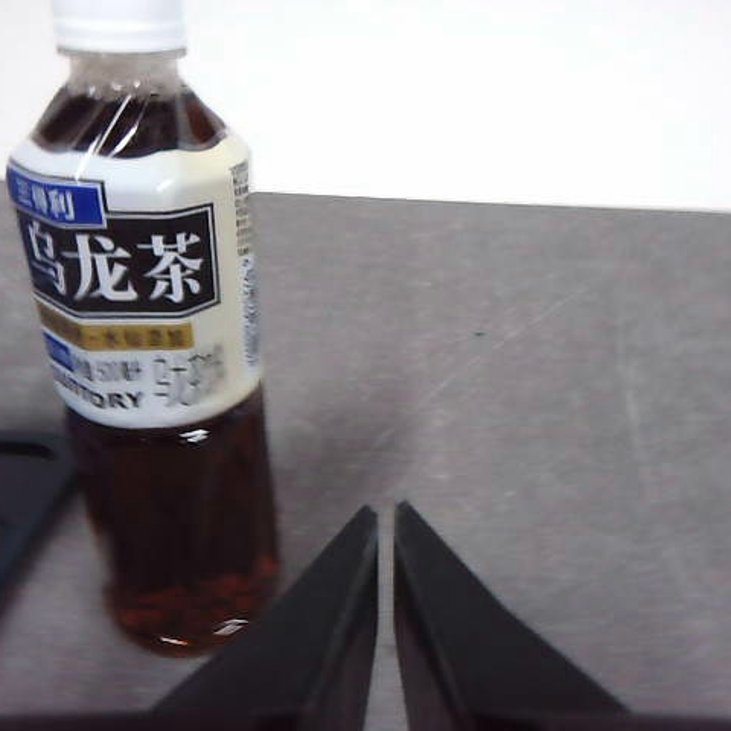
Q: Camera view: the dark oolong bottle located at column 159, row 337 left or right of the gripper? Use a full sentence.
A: To line up with the dark oolong bottle located at column 159, row 337, the gripper must shift left.
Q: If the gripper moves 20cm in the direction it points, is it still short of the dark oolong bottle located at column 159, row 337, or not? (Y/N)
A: N
